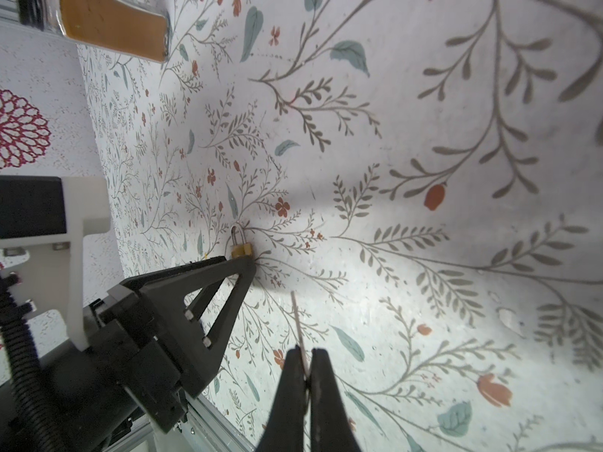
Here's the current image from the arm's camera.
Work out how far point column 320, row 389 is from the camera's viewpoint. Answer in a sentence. The camera is 0.073 m from point column 320, row 389.
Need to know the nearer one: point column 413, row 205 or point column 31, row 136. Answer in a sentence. Point column 413, row 205 is closest.
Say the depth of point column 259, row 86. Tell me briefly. Depth: 0.175 m.
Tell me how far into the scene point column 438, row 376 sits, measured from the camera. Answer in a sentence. The camera is 0.121 m from point column 438, row 376.
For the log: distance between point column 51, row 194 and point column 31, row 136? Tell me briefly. Just about 0.727 m.
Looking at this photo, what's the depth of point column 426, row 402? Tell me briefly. 0.128 m or so.
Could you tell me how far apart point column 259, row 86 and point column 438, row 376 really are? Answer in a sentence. My estimate is 0.193 m.
